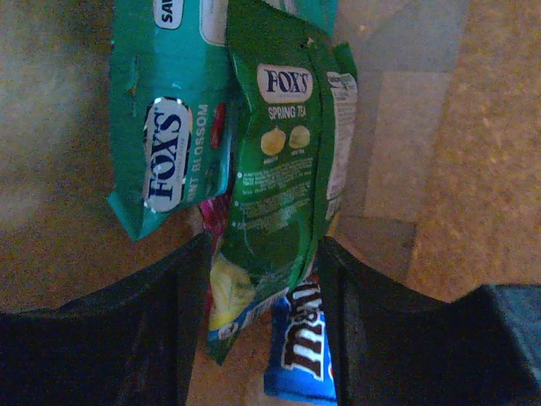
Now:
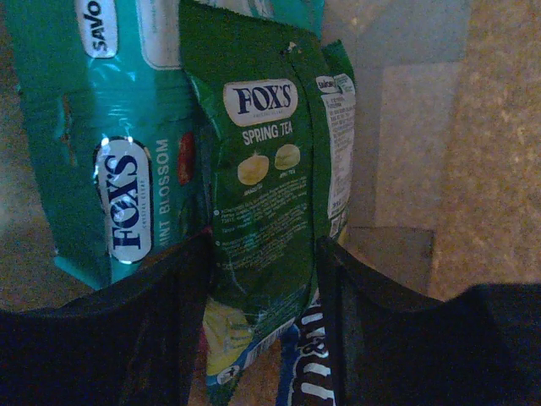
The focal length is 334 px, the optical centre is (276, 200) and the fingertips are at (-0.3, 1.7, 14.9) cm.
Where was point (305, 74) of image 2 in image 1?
[319, 67]
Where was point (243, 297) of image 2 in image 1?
[251, 257]
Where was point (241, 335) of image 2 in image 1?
[244, 294]
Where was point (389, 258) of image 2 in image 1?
[374, 246]
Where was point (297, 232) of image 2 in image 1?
[300, 207]
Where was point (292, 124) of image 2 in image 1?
[306, 109]
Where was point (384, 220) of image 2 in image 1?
[372, 210]
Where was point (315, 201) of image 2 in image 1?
[318, 181]
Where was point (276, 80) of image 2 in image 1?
[297, 68]
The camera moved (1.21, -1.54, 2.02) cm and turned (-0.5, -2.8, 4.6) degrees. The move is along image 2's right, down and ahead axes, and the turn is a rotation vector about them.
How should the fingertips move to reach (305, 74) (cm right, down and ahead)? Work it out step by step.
Same point in image 1: (319, 67)
Lens distortion: small
Without the rotation = (319, 67) rotated by (0.5, 2.8, -4.6) degrees = (325, 59)
Disparity in x = 325 − 305 = 20 px
Pixels from centre = 325 − 276 = 49 px
Depth = (focal length × move right − pixels from centre × move ahead) / disparity = (334 × 1.21 − 49 × 2.02) / 20 = (404.14 − 98.98) / 20 = 305.16 / 20 = 15.3 cm
Right of the camera = (x − centre x) × depth / focal length = (305 − 276) × 15.3 / 334 = 1.3 cm
Down from the camera = (y − centre y) × depth / focal length = (74 − 200) × 15.3 / 334 = -5.8 cm
Offset = (right, down, depth) − fingertips = (1.3, -5.8, 15.3) − (-0.3, 1.7, 14.9) = (1.6, -7.5, 0.4) cm
Between the fingers? no
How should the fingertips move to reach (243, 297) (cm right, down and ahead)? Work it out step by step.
Same point in image 1: (251, 257)
Lens distortion: small
Without the rotation = (251, 257) rotated by (0.5, 2.8, -4.6) degrees = (272, 255)
Disparity in y = 255 − 297 = -42 px
Pixels from centre = 255 − 200 = 55 px
Depth = (focal length × move down − pixels from centre × move ahead) / disparity = (334 × (-1.54) − 55 × 2.02) / (-42) = (-514.36 − 111.1) / (-42) = -625.46 / (-42) = 14.9 cm
Right of the camera = (x − centre x) × depth / focal length = (243 − 276) × 14.9 / 334 = -1.5 cm
Down from the camera = (y − centre y) × depth / focal length = (297 − 200) × 14.9 / 334 = 4.3 cm
Offset = (right, down, depth) − fingertips = (-1.5, 4.3, 14.9) − (-0.3, 1.7, 14.9) = (-1.2, 2.6, 0.0) cm
Between the fingers? maybe
